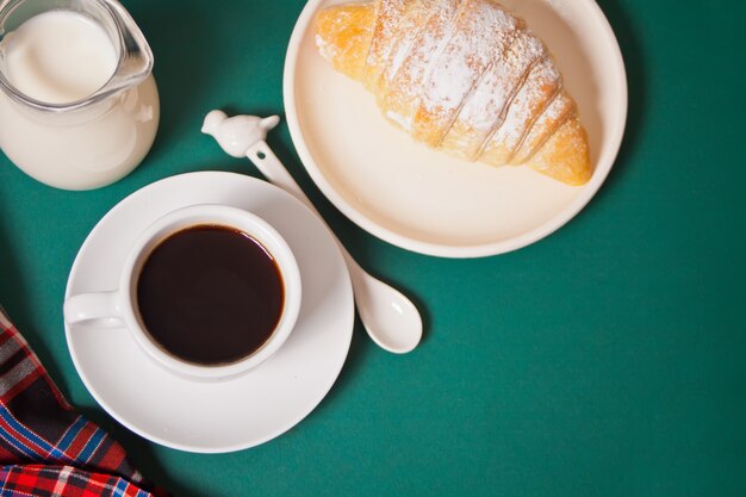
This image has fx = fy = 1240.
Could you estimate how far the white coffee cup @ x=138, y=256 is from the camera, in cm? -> 56.8 cm
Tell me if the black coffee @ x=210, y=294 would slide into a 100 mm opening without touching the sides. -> yes
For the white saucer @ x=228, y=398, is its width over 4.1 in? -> yes
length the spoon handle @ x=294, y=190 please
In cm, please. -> 8.9 cm
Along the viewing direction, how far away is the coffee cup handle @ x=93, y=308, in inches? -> 21.9 in
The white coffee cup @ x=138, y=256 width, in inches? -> 3.1 in
